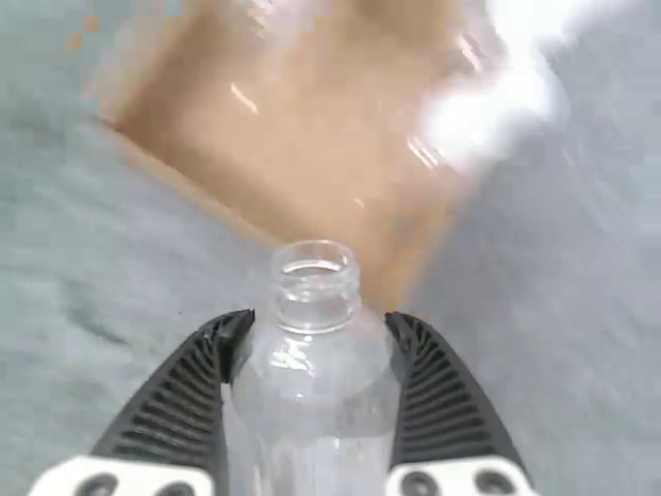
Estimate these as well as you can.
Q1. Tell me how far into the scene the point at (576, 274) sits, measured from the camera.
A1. Around 12.5 inches

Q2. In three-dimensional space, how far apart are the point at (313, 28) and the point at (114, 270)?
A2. Around 7.3 inches

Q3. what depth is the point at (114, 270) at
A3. Around 10.2 inches

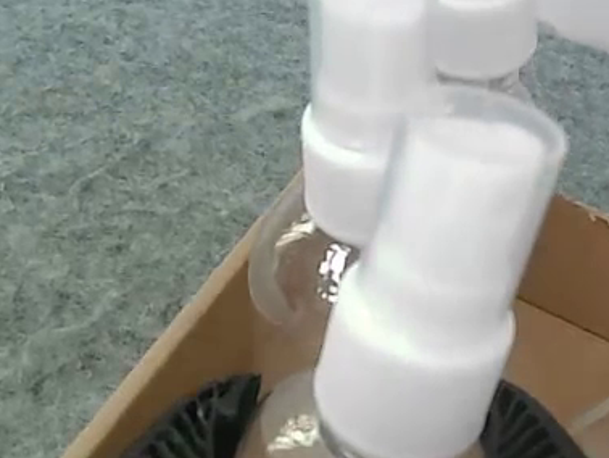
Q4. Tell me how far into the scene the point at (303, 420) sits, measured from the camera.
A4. Around 4.6 inches

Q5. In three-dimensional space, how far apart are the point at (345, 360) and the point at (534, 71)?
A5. Around 13.2 inches

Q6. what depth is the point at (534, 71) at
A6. Around 15.5 inches

